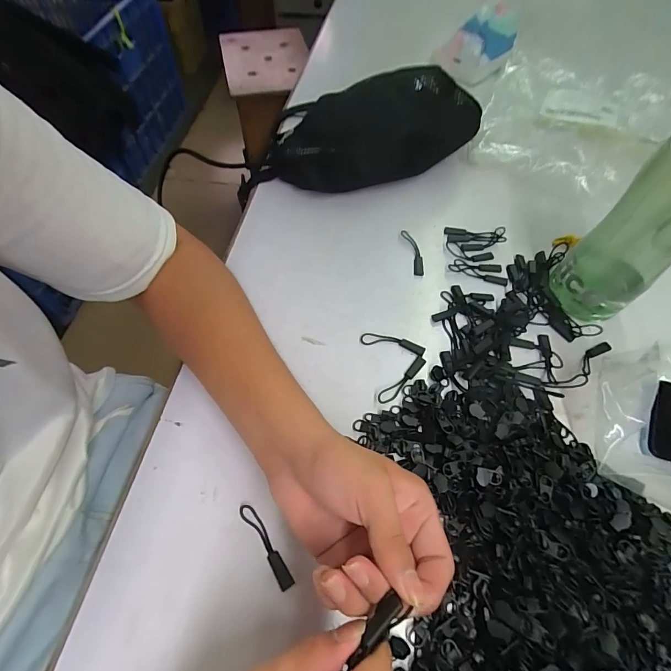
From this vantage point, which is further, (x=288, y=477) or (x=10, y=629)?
(x=10, y=629)

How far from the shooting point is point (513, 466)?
11.37 inches

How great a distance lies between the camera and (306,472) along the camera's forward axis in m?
0.219

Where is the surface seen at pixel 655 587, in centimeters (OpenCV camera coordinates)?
(21.4, 16.9, 25.1)

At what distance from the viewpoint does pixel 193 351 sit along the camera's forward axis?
0.303 metres

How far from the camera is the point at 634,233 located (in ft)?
1.051

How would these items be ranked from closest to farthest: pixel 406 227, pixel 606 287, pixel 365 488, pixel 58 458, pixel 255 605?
pixel 365 488
pixel 255 605
pixel 58 458
pixel 606 287
pixel 406 227

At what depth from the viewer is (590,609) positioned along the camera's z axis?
0.787 feet

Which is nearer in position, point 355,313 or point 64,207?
point 64,207

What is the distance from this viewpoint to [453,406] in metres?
0.321

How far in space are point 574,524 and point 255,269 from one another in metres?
0.352

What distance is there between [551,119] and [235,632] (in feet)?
2.132

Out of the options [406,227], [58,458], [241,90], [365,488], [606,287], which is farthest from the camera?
[241,90]

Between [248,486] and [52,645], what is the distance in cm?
19.6

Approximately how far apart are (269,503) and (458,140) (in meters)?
0.430

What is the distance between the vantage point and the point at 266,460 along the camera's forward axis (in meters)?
0.243

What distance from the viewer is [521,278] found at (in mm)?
395

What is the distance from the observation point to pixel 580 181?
0.449 m

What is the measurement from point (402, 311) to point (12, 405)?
323 millimetres

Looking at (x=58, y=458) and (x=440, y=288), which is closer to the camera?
(x=58, y=458)

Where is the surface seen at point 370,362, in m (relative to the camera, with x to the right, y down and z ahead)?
(0.032, 0.025, 0.347)

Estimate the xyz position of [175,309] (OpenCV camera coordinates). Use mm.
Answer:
(-130, -21, 304)

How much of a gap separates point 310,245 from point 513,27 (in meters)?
0.527
